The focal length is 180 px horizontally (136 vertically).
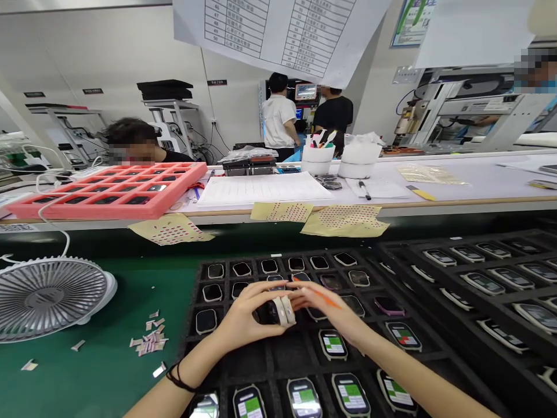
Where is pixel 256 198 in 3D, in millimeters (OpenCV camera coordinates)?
(-51, -31, 417)

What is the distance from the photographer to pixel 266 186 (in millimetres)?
480

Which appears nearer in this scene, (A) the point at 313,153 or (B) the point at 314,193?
(B) the point at 314,193

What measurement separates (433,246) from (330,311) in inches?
14.86

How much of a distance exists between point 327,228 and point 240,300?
0.273m

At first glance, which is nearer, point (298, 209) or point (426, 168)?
point (298, 209)

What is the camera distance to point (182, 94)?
1847mm

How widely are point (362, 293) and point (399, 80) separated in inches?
132.02

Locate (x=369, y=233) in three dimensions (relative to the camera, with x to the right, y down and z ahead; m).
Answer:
(0.209, 0.075, 0.466)

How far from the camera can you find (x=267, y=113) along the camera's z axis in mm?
1913

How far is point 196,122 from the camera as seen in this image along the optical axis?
2.676 metres

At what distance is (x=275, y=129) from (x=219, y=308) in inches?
82.88

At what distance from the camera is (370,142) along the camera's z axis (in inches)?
19.37

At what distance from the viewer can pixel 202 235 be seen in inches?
17.03

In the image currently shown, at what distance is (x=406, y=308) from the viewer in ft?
1.283

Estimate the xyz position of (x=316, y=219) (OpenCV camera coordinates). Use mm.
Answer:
(82, 31, 422)

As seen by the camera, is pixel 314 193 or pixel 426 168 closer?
pixel 314 193

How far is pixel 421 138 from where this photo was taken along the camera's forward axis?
4.595 ft

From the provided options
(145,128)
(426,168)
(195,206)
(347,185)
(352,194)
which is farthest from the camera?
(145,128)

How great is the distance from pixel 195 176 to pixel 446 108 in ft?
4.716

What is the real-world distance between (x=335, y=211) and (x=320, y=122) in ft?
6.382

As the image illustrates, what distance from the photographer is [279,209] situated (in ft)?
1.248

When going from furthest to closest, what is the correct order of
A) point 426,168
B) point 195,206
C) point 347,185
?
point 426,168
point 347,185
point 195,206
